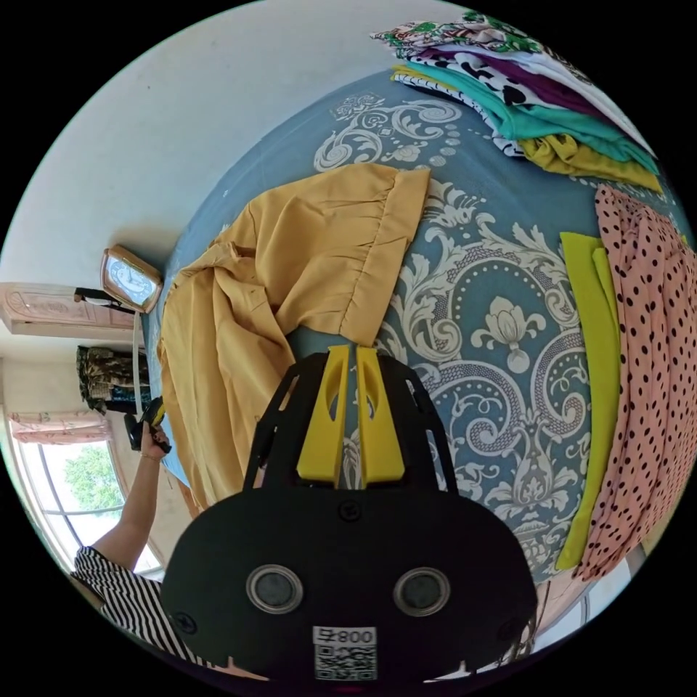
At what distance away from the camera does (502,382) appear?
0.142m

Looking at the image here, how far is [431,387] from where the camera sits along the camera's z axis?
171mm

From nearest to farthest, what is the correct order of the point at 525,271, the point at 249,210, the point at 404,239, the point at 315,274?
the point at 525,271
the point at 404,239
the point at 315,274
the point at 249,210

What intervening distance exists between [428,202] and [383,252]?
0.077m

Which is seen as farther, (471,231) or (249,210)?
(249,210)

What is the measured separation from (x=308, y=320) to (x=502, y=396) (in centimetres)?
20.9

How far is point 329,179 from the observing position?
0.709 feet

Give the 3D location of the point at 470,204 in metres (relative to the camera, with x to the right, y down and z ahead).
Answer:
(0.119, -0.148, 0.150)

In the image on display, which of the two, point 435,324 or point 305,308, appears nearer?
point 435,324

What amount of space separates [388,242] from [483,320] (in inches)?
4.65

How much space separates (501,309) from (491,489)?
16.4cm

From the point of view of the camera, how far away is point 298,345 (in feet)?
0.796

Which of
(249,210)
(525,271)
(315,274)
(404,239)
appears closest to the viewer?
(525,271)

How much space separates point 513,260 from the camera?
13.4 centimetres

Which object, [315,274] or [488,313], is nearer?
[488,313]

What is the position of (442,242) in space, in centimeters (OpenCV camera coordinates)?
(8.7, -10.5, 16.5)

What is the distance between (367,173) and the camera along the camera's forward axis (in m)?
0.194

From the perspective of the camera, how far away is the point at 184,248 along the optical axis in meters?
0.543

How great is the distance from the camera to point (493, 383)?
0.147m

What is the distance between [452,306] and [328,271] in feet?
0.438

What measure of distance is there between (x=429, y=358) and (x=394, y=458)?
0.128 meters

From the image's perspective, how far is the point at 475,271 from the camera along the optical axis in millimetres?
151

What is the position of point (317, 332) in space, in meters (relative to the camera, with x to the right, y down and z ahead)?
(-0.039, -0.022, 0.230)
